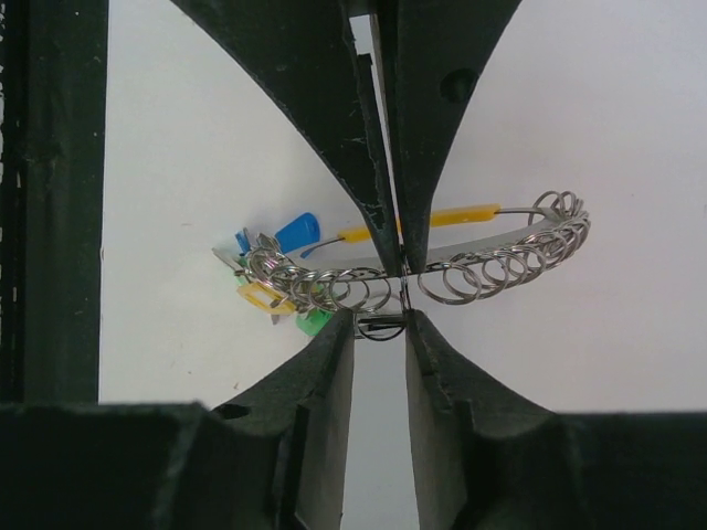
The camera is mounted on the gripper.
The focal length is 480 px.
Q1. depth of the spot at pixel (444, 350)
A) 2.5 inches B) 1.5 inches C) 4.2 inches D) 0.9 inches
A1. C)

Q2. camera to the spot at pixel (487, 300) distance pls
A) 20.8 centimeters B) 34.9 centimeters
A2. B)

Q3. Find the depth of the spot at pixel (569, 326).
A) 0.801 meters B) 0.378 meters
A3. B)

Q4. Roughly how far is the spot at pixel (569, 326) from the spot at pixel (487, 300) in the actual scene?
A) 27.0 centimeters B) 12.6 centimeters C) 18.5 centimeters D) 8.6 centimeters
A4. D)

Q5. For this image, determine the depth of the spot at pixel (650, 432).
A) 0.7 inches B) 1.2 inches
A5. B)

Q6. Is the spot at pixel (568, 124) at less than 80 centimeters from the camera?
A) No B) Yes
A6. B)

